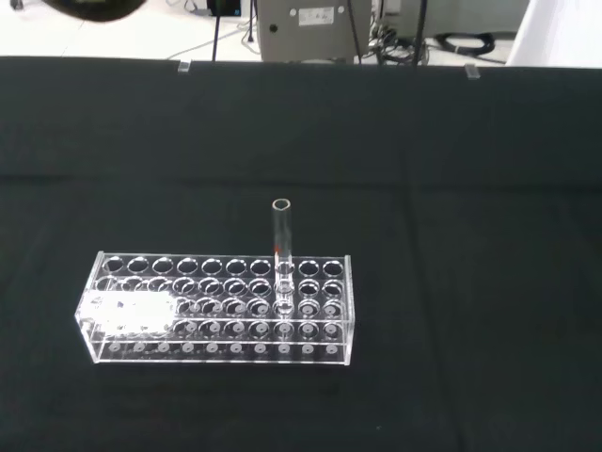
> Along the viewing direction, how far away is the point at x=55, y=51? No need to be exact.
Approx. 97 inches
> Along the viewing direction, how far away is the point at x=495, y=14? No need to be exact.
Approx. 96 inches
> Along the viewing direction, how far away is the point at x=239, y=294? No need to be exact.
Approx. 23 inches
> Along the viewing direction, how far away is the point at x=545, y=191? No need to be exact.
Approx. 31 inches
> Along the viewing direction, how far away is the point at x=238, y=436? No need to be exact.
Approx. 20 inches
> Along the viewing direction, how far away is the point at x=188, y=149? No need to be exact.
Approx. 33 inches
